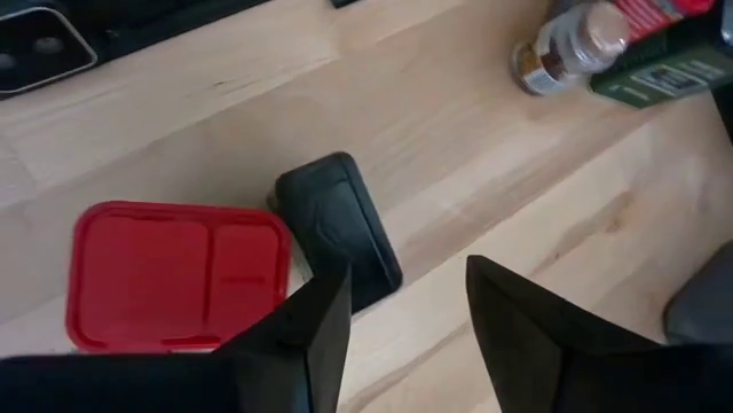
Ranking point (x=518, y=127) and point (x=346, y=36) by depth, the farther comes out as point (x=518, y=127).
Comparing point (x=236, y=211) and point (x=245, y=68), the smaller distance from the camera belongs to point (x=236, y=211).
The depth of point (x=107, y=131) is 7.3 inches.
